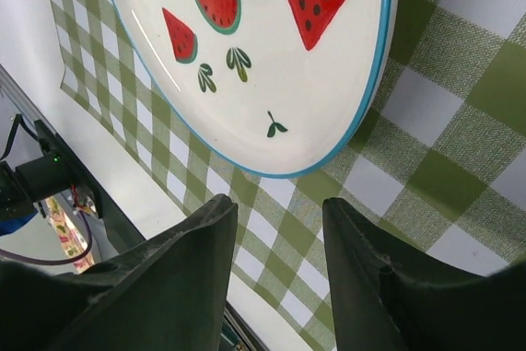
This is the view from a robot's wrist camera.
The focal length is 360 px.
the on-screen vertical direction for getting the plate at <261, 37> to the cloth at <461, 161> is down
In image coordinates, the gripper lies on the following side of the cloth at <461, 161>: left.
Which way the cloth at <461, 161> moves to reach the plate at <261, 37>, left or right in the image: left.
